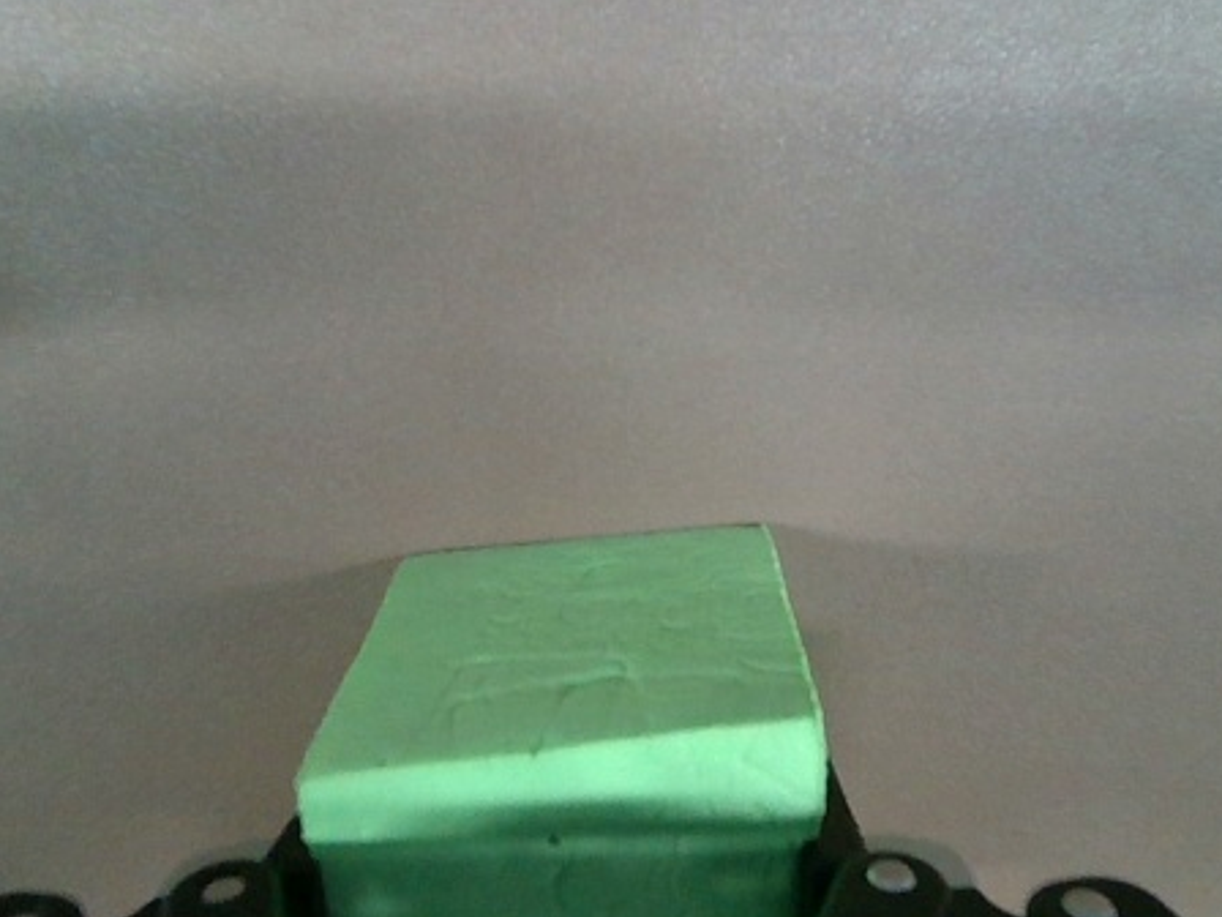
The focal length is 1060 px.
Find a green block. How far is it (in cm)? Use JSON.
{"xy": [560, 781], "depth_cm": 11.6}
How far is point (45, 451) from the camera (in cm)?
16.4
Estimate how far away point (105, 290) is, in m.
0.157
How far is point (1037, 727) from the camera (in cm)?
18.5
